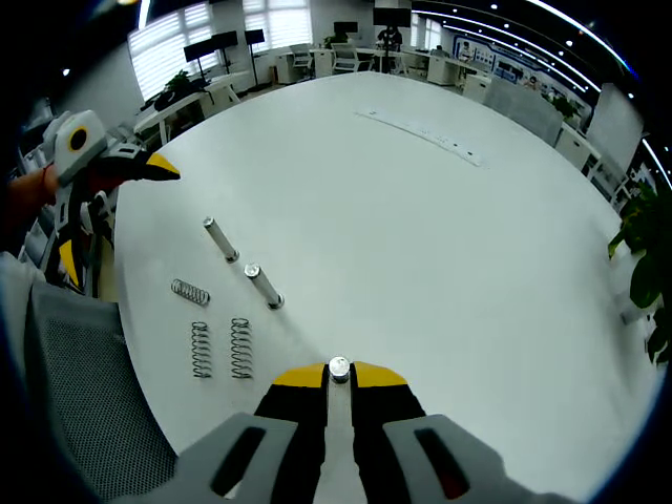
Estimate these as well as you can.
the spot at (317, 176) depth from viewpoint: 29.2 centimetres.
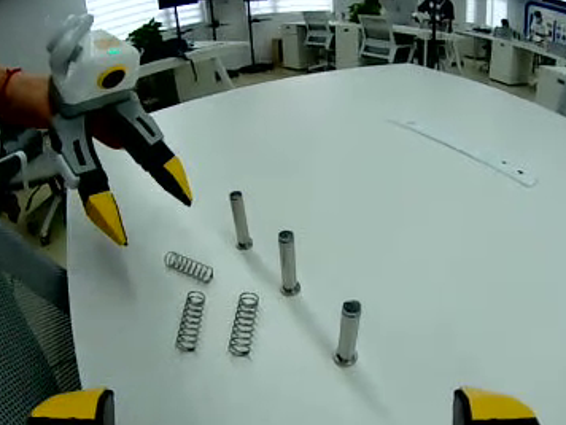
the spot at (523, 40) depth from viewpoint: 429.0 centimetres.
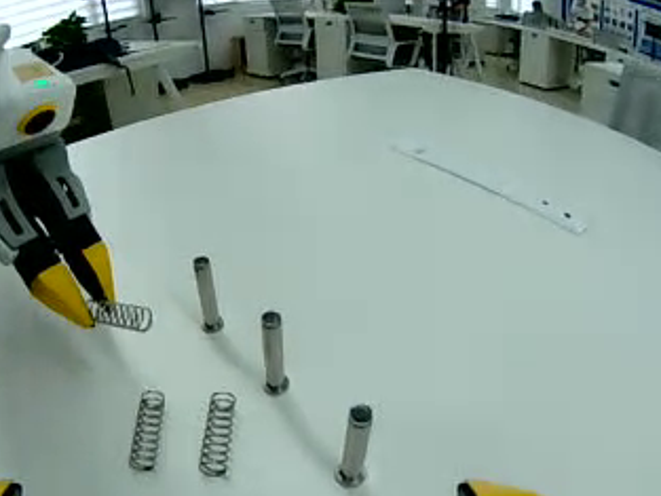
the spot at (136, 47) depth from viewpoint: 226.5 centimetres.
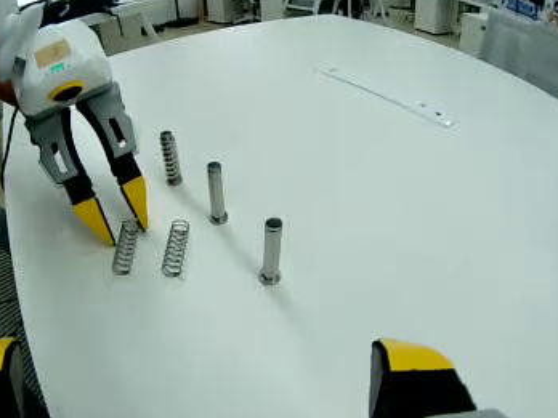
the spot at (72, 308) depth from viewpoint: 22.1 centimetres.
